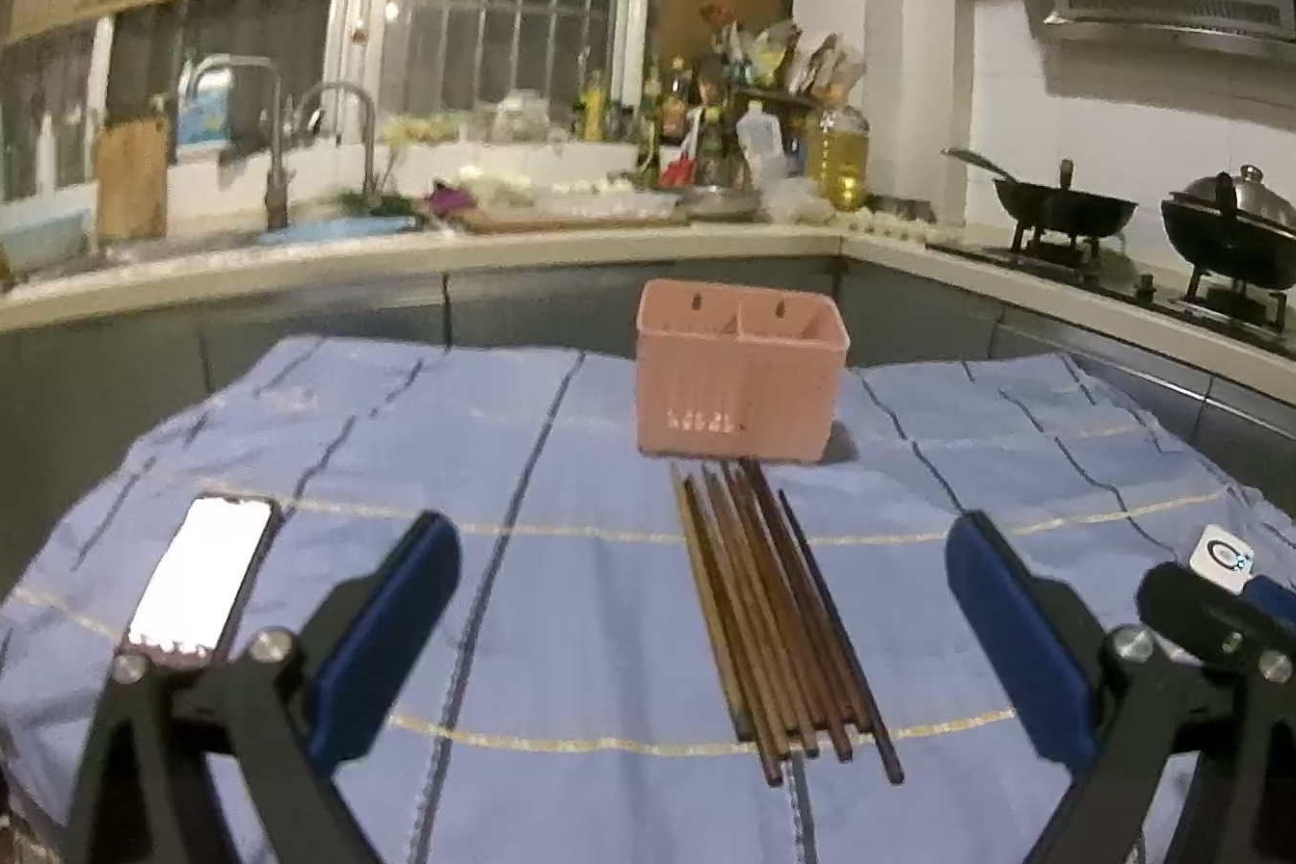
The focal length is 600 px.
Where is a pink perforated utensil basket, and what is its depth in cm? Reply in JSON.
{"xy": [737, 367], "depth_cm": 44.7}
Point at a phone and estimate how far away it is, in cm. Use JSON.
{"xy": [207, 554], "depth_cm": 26.2}
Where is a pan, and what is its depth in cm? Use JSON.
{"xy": [1085, 215], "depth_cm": 89.1}
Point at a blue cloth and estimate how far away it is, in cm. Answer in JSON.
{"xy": [560, 794], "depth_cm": 19.9}
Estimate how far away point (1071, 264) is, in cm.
94.6
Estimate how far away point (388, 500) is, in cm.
36.3
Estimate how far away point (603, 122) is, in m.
1.38
